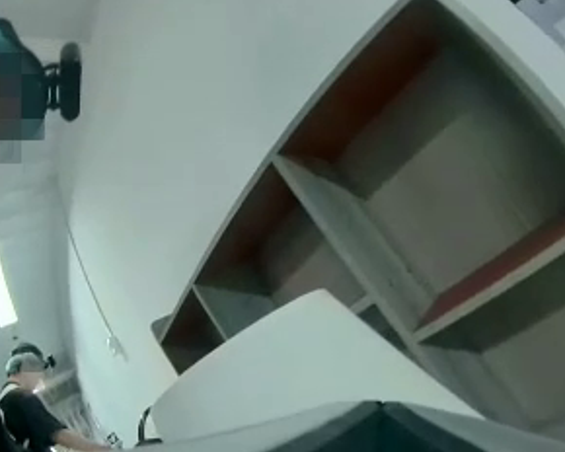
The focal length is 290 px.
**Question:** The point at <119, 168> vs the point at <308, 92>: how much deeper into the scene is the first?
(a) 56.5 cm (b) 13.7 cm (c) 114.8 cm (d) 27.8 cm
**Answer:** (a)

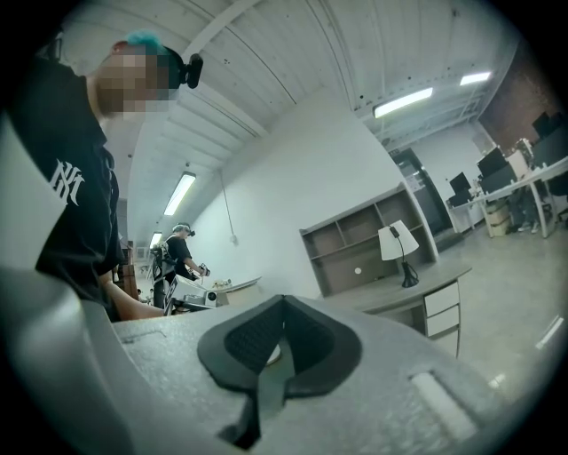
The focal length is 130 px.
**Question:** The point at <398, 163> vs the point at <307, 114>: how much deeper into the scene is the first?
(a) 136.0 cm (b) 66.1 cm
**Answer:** (a)

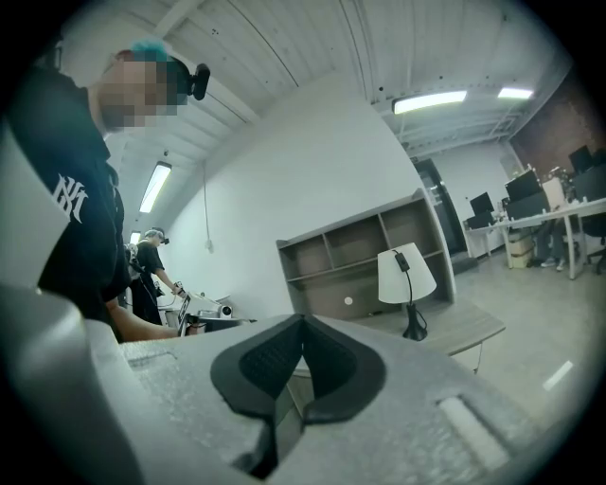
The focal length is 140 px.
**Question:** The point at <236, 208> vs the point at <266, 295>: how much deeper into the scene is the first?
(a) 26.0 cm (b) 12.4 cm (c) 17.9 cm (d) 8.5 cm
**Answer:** (c)

